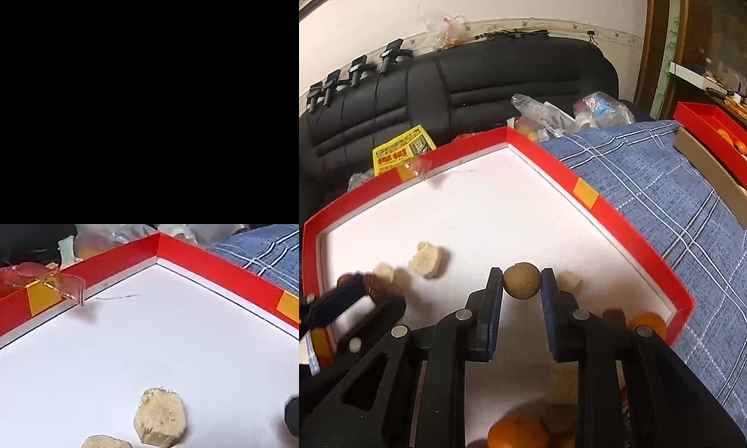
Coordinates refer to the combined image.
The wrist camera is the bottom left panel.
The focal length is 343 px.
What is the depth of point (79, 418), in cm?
16.6
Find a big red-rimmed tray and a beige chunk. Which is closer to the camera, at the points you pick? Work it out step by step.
Big red-rimmed tray: pixel (13, 312), depth ≈ 18.7 cm
Beige chunk: pixel (160, 417), depth ≈ 15.2 cm
Depths: 15.2 < 18.7
Answer: beige chunk
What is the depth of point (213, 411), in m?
0.177
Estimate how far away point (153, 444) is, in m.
0.157
